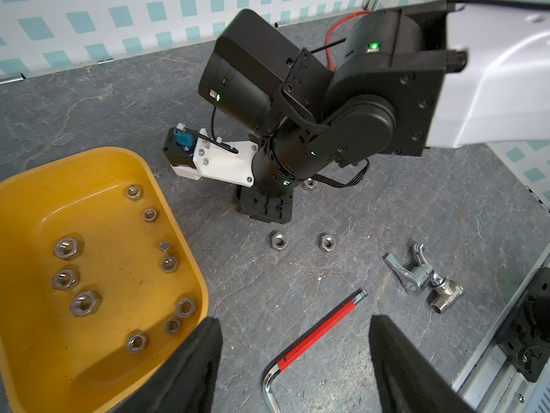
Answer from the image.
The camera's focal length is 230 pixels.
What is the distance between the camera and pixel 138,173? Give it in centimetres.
33
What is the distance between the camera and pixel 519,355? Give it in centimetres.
33
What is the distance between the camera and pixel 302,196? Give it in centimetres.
39
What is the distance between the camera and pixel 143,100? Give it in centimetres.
41
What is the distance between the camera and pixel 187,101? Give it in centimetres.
42
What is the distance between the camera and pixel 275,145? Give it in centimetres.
22
